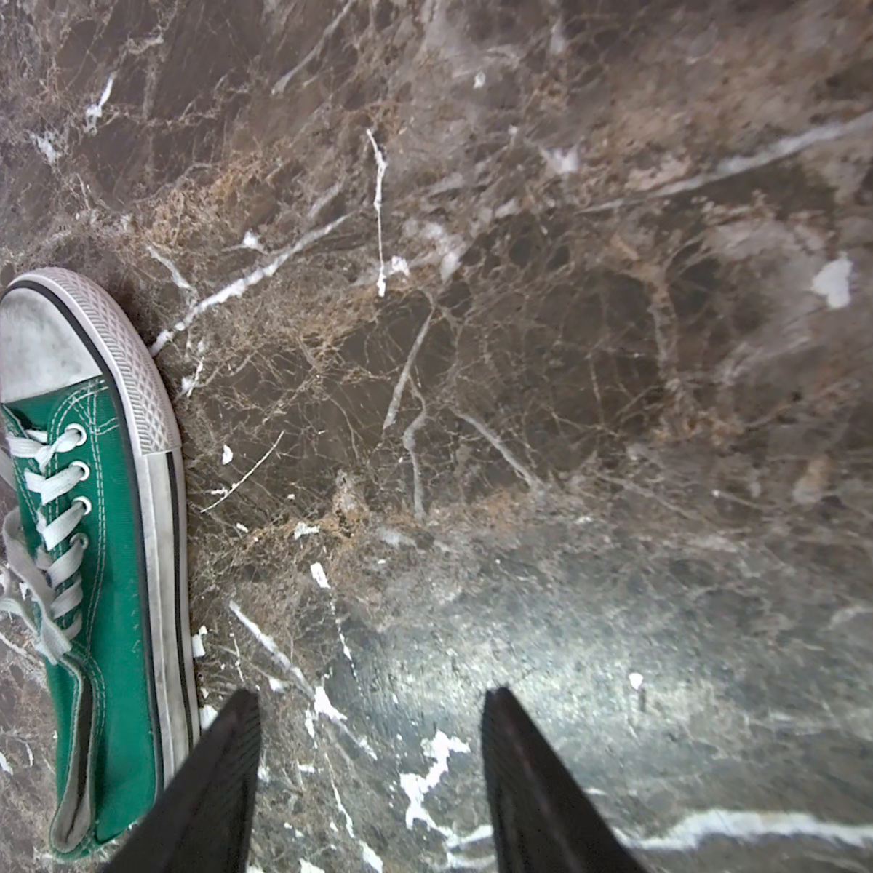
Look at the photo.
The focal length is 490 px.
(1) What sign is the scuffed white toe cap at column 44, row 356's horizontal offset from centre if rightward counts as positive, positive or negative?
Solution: negative
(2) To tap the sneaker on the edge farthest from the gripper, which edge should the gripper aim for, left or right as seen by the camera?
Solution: left
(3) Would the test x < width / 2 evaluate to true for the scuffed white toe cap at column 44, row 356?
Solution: yes
